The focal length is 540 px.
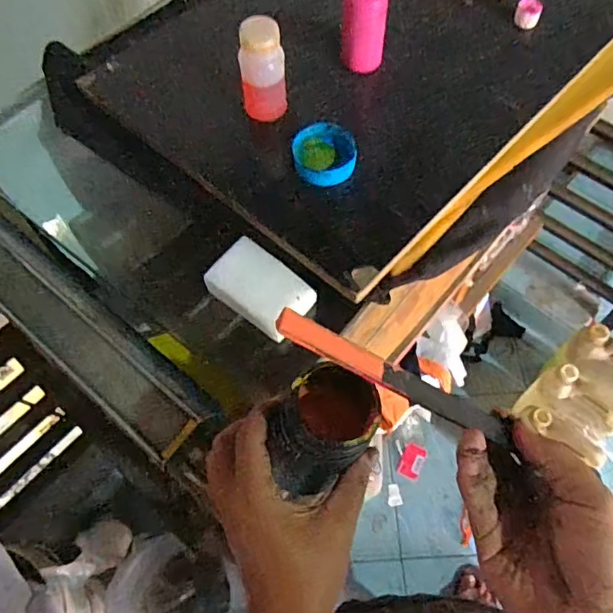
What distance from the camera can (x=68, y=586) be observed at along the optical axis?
1.018m

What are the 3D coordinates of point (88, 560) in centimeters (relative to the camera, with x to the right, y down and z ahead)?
(-42.8, 49.9, 106.4)

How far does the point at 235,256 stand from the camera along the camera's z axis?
1.637 ft

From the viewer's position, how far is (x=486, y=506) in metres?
0.299

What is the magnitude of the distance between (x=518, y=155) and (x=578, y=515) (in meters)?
0.393

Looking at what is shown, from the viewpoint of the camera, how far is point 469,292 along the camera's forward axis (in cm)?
112.9

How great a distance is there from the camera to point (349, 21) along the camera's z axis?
0.551 metres

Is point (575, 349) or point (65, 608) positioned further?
point (575, 349)

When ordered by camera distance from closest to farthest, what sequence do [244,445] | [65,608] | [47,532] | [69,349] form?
[244,445], [69,349], [65,608], [47,532]

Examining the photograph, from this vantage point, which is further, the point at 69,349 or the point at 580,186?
the point at 580,186

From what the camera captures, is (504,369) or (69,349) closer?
(69,349)

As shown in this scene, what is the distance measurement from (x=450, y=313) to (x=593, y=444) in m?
0.414

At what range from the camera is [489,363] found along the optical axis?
1543 mm

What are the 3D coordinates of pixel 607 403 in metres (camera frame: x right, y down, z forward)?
(0.657, 0.212, 1.169)

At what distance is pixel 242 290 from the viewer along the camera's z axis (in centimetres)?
49.0

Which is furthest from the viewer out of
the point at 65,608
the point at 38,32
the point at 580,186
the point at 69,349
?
the point at 38,32

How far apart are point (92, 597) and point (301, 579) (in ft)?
3.378

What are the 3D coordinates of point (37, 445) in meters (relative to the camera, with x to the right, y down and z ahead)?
(-0.583, 0.302, 1.177)

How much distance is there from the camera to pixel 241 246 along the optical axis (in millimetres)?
502

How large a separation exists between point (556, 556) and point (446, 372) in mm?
815

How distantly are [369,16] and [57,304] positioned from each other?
1.349ft

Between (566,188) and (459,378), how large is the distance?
541mm

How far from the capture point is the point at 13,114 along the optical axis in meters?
0.674
